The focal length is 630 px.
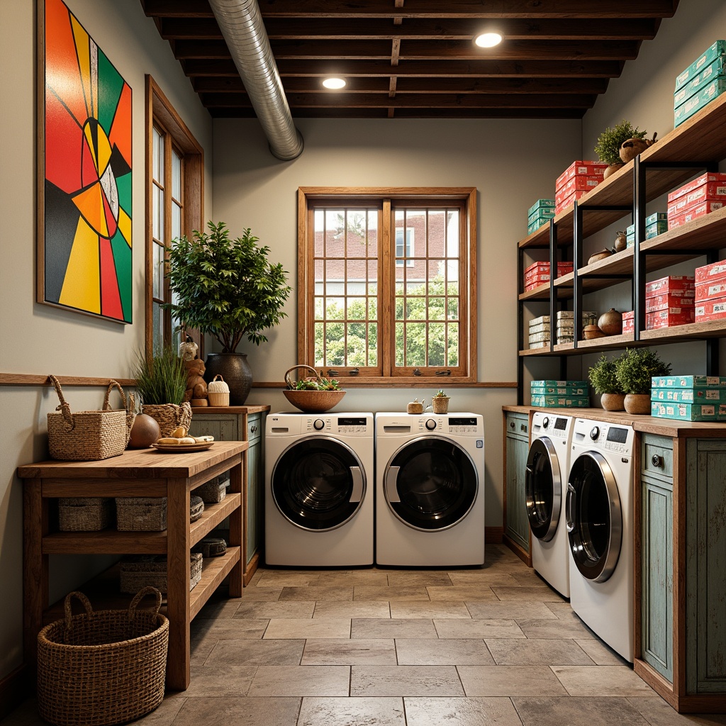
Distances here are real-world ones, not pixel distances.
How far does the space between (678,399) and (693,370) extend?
1.99 feet

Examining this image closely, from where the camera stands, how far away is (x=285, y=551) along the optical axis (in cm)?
359

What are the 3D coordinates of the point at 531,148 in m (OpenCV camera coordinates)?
(1.16, -1.47, 4.34)

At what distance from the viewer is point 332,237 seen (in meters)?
4.43

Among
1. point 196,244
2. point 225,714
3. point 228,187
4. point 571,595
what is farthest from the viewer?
point 228,187

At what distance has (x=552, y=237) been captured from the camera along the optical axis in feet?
11.9

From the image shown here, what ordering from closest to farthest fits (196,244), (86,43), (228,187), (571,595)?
(86,43) < (571,595) < (196,244) < (228,187)

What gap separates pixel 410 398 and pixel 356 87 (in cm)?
201

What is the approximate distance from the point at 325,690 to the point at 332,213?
3.15 metres

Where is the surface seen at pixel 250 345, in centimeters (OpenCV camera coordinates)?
(-76, -12, 426)

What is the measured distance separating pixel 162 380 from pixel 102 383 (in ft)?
1.22

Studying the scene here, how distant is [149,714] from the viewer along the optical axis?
76.8 inches

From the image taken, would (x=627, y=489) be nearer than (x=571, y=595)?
Yes

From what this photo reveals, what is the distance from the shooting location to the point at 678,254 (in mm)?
2723

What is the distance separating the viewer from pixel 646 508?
2.22 meters

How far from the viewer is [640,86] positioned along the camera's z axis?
3445 millimetres

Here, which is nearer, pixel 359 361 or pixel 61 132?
pixel 61 132

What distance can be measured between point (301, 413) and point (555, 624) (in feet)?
6.02

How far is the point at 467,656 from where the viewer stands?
2.39 metres

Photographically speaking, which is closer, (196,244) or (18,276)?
(18,276)

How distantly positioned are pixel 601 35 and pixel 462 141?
1.21 meters

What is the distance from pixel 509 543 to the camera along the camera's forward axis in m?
4.09

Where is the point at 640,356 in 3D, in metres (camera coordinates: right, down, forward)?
(1.25, -0.03, 2.84)
